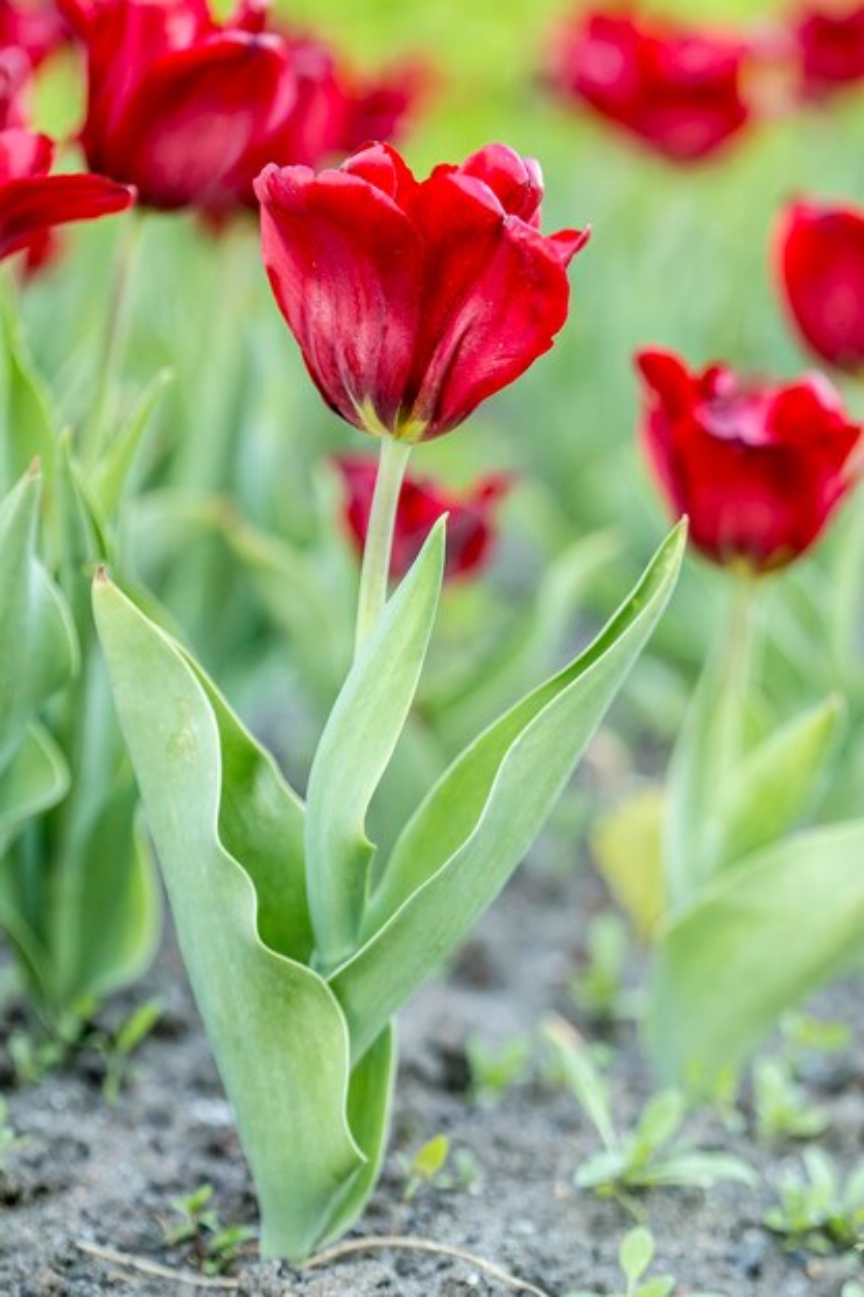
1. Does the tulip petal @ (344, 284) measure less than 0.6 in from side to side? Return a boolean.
False
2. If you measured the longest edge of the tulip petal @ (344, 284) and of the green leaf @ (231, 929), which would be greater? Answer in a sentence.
I'd go with the green leaf.
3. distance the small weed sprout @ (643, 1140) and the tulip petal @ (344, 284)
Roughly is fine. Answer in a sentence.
That's roughly 10 in.
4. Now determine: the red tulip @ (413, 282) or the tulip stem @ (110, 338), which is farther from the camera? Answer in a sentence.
That's the tulip stem.
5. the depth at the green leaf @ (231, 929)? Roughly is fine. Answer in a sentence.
It's roughly 27 in from the lens.
